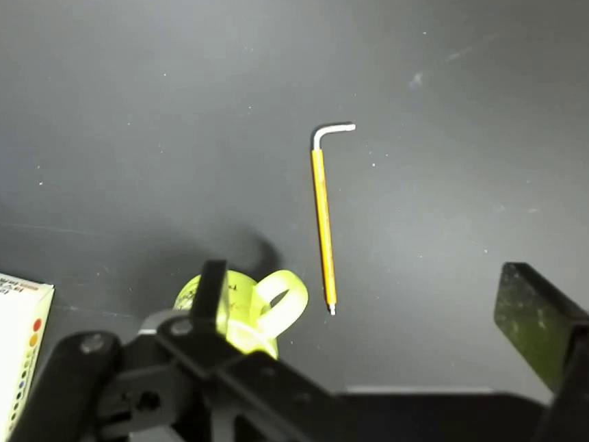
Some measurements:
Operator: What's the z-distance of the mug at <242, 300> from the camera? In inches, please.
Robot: 14.3
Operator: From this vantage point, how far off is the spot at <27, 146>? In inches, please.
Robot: 14.9
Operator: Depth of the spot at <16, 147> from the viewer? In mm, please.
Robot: 378
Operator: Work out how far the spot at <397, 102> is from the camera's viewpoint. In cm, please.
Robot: 39.9
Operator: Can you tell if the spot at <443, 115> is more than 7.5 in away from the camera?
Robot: Yes
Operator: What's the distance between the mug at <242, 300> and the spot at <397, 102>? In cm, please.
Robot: 19.5
